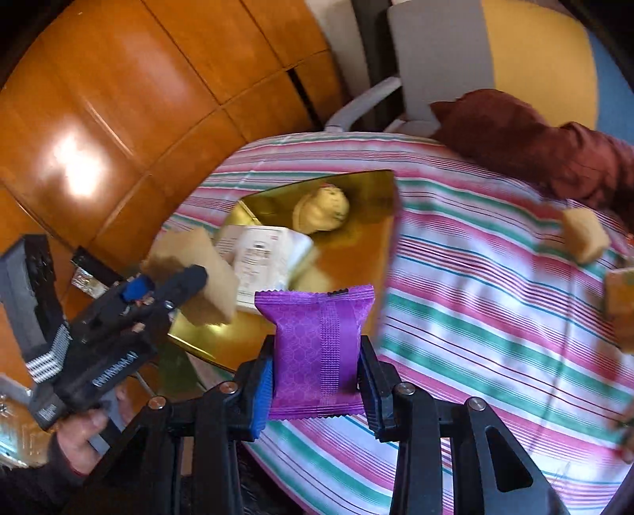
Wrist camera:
### Distance from camera: which is greater, the striped tabletop seen at (x=495, y=316) or the purple snack packet seen at (x=317, y=344)?
the striped tabletop

### Now find how far the striped tabletop seen at (x=495, y=316) is from the surface at (x=331, y=259). (Unit: m) Round it.
0.20m

### So which is further, the surface at (x=382, y=452) or the surface at (x=479, y=184)?
the surface at (x=479, y=184)

### Estimate how far from the lens the surface at (x=331, y=259) is. (Unit: m) Round it.
0.30m

